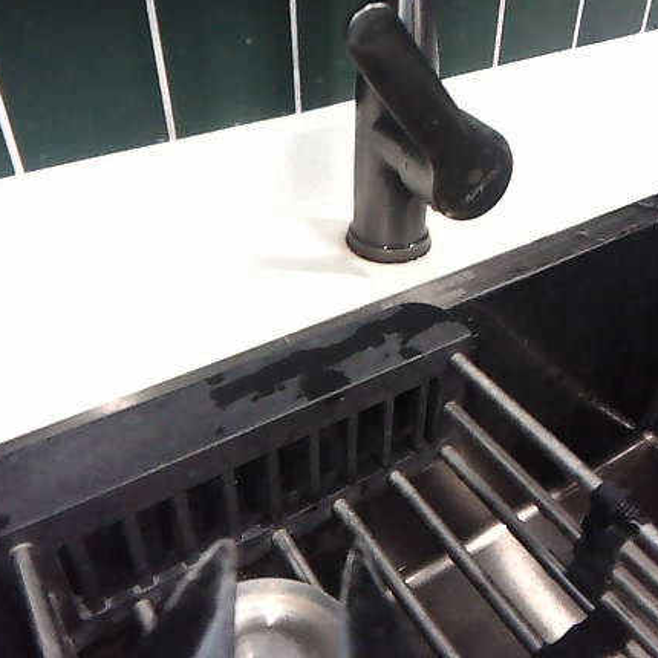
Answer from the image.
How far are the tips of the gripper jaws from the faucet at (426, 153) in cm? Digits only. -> 22.8
